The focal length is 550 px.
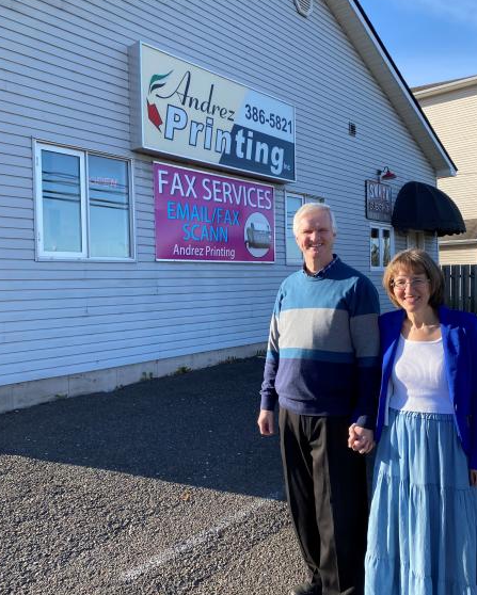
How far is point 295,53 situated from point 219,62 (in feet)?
8.12

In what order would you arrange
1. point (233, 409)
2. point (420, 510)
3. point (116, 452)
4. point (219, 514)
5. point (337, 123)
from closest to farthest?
1. point (420, 510)
2. point (219, 514)
3. point (116, 452)
4. point (233, 409)
5. point (337, 123)

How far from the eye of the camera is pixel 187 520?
3.52 metres

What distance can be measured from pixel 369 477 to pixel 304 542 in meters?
1.68

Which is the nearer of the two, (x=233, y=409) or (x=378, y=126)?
(x=233, y=409)

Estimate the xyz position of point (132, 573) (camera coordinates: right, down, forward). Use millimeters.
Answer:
(-562, 1468, 2928)

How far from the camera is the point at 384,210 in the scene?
13694mm

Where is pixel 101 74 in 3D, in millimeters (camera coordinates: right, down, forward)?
(-1747, -2860, 6966)

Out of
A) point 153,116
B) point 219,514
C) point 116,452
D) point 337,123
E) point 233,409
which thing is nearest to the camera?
point 219,514

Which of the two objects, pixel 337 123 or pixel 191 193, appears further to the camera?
pixel 337 123

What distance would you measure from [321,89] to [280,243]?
12.1 feet

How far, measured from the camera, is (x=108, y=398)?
6657 millimetres

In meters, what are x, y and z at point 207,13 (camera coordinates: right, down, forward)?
(-0.49, -4.50, 8.59)

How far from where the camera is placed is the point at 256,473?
14.2ft

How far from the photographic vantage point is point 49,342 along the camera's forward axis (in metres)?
6.45

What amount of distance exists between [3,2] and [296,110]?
5.82 m

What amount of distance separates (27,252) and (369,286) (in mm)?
4797

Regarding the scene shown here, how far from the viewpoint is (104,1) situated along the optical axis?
23.1 ft

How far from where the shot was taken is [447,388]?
2240 millimetres

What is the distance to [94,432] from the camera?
531cm

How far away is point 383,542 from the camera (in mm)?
2289

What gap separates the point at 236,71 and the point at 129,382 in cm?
543
